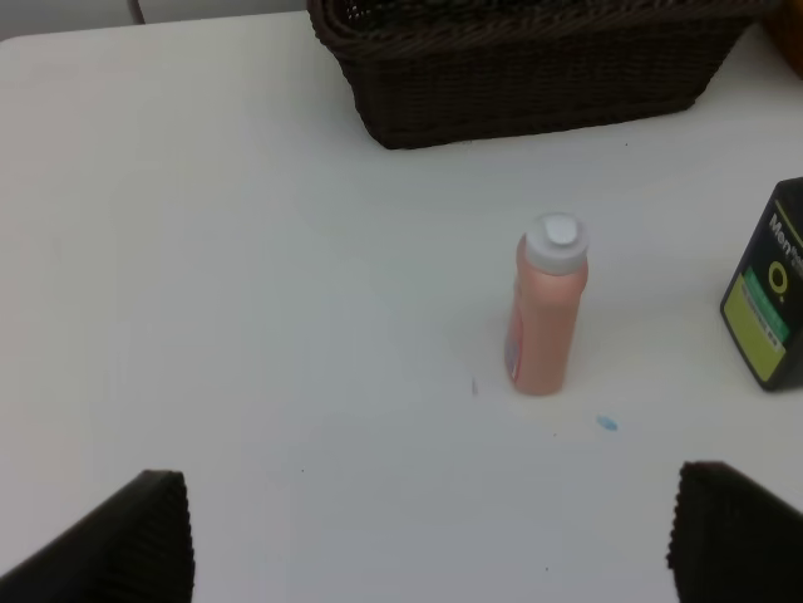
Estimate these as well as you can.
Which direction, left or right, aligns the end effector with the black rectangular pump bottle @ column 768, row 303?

right

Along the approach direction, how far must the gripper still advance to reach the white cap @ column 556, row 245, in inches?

about 9 in

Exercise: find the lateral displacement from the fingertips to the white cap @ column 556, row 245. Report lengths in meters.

right: 0.06 m

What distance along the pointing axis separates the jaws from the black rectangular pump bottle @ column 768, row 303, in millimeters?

about 257 mm

